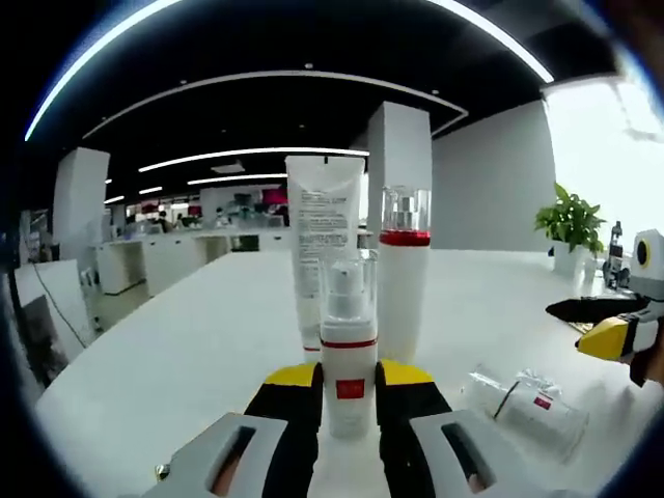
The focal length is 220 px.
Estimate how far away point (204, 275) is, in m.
0.50
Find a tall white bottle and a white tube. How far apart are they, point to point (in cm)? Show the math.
Tall white bottle: pixel (349, 358), depth: about 9.4 cm
White tube: pixel (324, 184), depth: about 15.4 cm
Offset across the image: about 10.2 cm
Depth offset = 15.4 - 9.4 = 6.0 cm
Total distance = sqrt(offset across the image^2 + depth offset^2) = sqrt(10.2^2 + 6.0^2) = 11.8 cm
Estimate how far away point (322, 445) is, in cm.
10.7
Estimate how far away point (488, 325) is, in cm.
26.2
